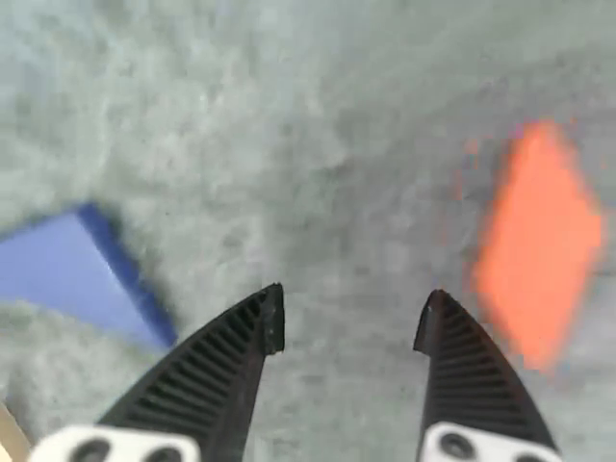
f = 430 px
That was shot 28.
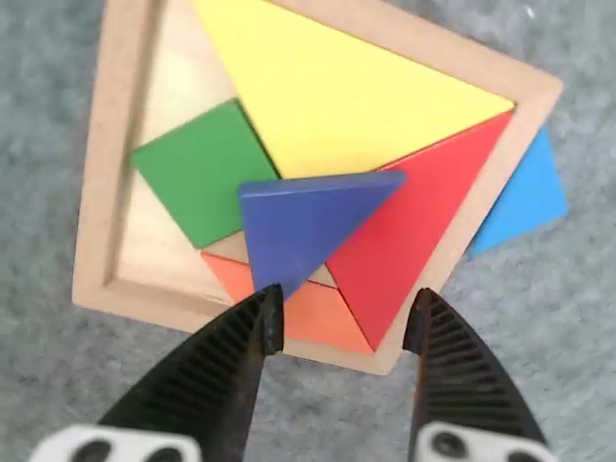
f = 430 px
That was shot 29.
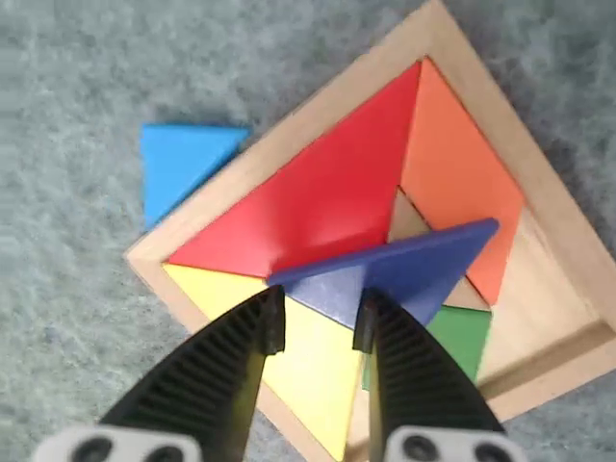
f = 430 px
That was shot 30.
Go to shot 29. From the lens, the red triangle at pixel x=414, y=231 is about 5.8 inches away.
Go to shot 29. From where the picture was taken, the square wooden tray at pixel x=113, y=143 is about 5.1 inches away.
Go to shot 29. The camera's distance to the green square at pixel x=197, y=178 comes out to 5.3 inches.
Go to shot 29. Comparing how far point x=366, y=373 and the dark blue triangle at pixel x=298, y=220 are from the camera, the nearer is the dark blue triangle at pixel x=298, y=220.
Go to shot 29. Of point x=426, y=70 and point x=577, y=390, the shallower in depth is point x=426, y=70.
